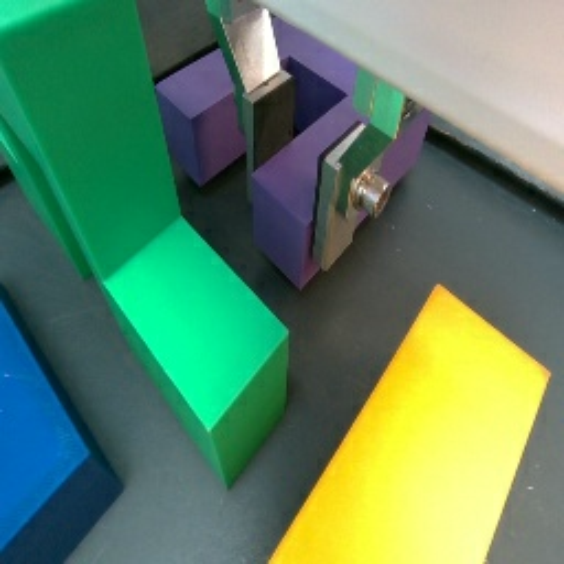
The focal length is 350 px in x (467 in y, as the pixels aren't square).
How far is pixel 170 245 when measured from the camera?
0.112 metres

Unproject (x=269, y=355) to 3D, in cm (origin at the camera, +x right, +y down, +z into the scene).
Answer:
(-0.1, 1.5, 9.5)

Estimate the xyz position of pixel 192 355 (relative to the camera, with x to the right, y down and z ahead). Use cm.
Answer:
(-2.2, 1.5, 9.4)

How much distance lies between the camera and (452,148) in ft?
0.689

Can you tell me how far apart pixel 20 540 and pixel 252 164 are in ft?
0.425

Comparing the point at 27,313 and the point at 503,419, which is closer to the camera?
the point at 503,419

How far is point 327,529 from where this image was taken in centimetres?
8.2

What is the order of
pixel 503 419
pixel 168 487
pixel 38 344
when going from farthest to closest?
1. pixel 38 344
2. pixel 168 487
3. pixel 503 419

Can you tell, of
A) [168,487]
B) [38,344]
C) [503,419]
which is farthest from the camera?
[38,344]

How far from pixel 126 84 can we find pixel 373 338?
0.381 feet

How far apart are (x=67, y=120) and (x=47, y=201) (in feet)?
0.231

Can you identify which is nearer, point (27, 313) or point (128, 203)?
point (128, 203)

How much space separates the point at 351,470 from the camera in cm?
8.8

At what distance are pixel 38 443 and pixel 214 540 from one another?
5.8cm

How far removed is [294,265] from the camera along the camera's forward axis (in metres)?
0.155

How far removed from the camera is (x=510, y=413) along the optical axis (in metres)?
0.095

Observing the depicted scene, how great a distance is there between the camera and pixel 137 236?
0.351 ft

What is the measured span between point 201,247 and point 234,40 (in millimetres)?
64

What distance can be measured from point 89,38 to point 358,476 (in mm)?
99

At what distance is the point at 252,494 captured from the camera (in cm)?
12.0

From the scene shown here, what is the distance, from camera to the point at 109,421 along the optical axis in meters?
0.130

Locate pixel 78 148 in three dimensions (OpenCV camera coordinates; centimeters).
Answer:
(-4.7, -2.4, 8.2)
